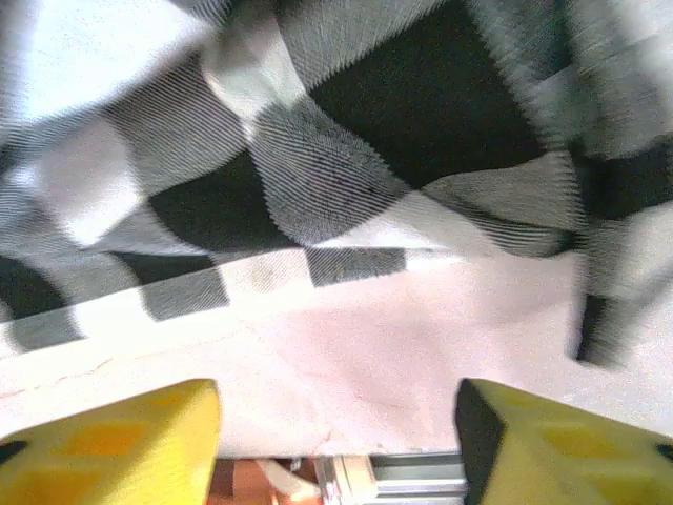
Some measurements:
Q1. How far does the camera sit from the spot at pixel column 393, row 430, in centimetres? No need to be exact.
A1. 21

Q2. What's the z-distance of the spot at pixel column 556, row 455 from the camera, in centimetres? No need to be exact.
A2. 6

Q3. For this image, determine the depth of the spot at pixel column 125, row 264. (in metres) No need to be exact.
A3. 0.15

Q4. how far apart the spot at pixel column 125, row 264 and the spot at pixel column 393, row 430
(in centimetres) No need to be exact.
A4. 15

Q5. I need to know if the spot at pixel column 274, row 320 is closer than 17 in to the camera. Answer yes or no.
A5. yes

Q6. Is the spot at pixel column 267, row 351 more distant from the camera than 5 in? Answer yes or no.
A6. yes

